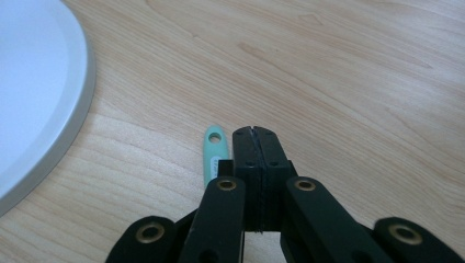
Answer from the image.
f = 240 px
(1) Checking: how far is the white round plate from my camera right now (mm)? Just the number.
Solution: 155
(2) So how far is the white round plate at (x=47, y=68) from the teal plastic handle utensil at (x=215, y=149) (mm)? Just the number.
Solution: 123
